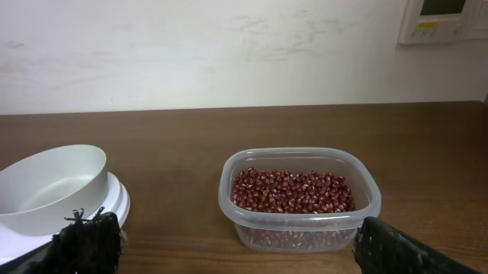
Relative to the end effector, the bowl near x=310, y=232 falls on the right.
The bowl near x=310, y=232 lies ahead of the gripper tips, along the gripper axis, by nine centimetres.
